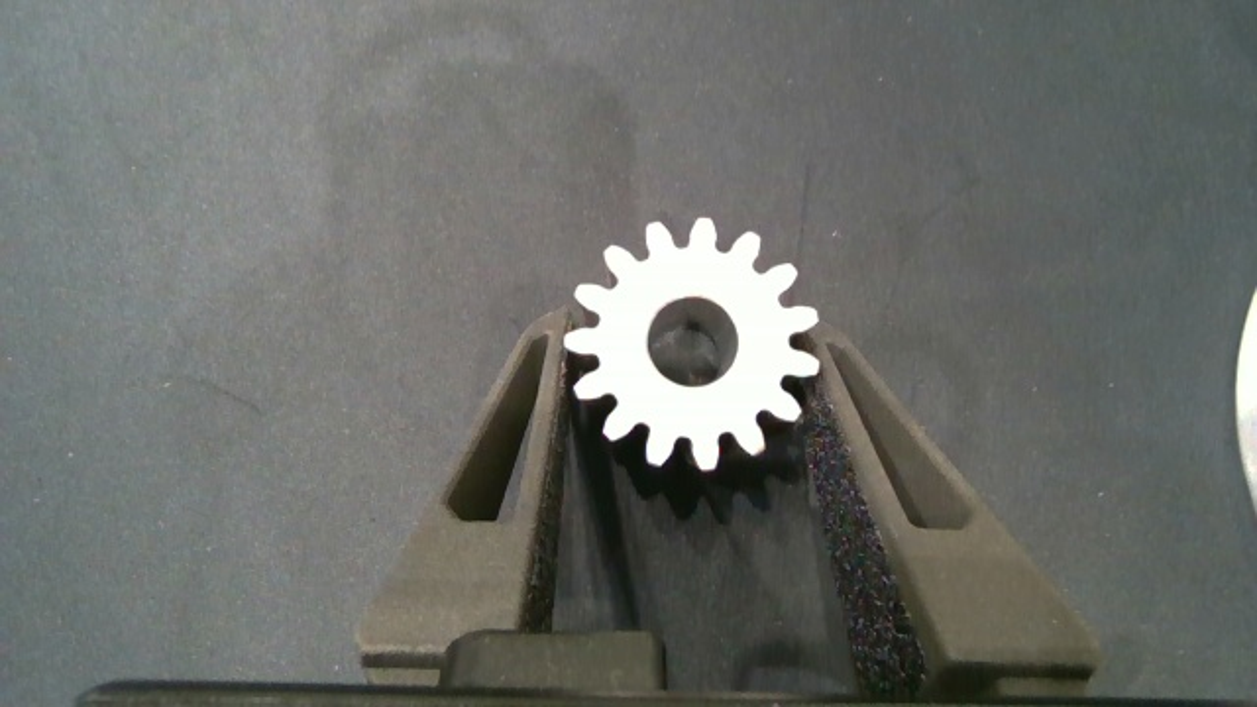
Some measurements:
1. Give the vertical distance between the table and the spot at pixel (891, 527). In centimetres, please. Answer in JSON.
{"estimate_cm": 5.4}
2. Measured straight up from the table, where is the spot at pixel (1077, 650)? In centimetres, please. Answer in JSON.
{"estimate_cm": 6.6}
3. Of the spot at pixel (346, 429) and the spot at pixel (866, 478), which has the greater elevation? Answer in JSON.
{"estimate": "spot at pixel (866, 478)"}
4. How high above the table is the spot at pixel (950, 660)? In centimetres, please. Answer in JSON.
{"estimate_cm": 6.6}
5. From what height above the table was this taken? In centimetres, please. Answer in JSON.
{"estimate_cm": 13.3}
